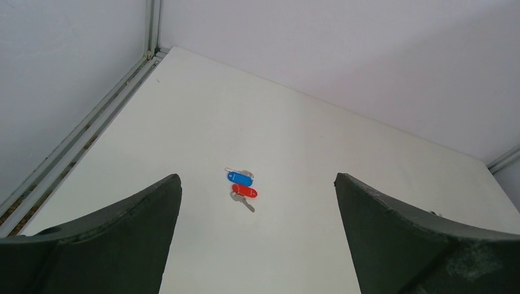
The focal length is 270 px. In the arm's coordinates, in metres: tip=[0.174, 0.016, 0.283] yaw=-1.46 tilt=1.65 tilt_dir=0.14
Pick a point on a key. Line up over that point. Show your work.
Key: pixel (239, 198)
Going straight down, the gripper lands: below the image
Offset right in the image ≈ 0.057 m
Offset up in the image ≈ 0.175 m
Image right, in the arm's axes = (cos(yaw), sin(yaw)) = (cos(-1.46), sin(-1.46)) = (0.111, -0.994)
Image up, in the arm's axes = (-sin(yaw), cos(yaw)) = (0.994, 0.111)
Move = offset right × image right + offset up × image up = 0.057 × (0.111, -0.994) + 0.175 × (0.994, 0.111) = (0.180, -0.037) m
Goal = tip + move = (0.174, 0.016) + (0.180, -0.037) = (0.354, -0.021) m
Length of the move = √(0.180² + (-0.037)²) = 0.184 m
Lined up before the move (within 0.02 m)? 0.184 ≥ 0.02, so no
